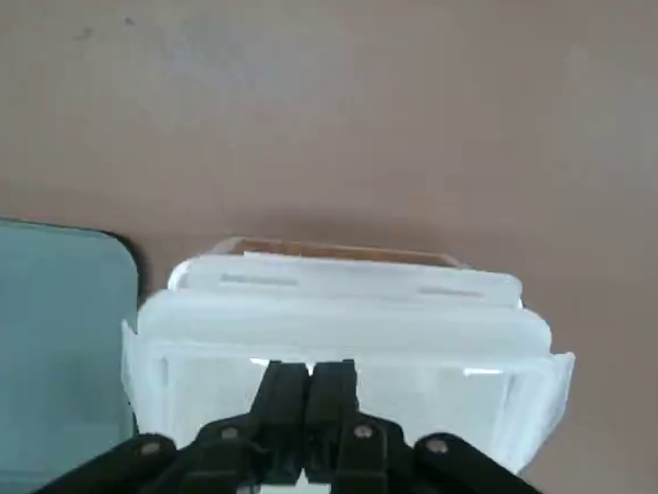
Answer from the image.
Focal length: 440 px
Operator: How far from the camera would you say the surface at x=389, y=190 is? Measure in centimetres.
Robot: Roughly 35 cm.
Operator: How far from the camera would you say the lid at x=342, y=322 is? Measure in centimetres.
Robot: Roughly 22 cm.
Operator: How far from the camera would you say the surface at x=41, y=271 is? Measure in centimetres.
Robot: Roughly 35 cm.
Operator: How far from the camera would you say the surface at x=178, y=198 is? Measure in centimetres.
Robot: Roughly 35 cm.
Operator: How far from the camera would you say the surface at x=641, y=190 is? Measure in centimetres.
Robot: Roughly 36 cm.
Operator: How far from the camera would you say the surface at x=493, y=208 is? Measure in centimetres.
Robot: Roughly 36 cm.
